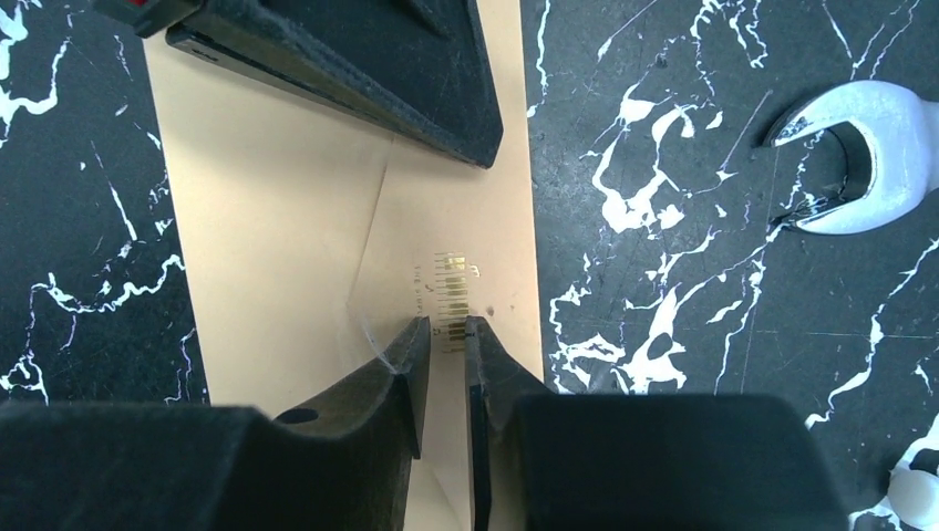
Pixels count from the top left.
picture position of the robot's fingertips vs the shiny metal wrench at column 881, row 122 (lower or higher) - Lower
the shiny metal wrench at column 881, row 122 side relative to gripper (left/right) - Right
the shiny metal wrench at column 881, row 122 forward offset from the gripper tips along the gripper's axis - 3.2 centimeters
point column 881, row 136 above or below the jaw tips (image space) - Above
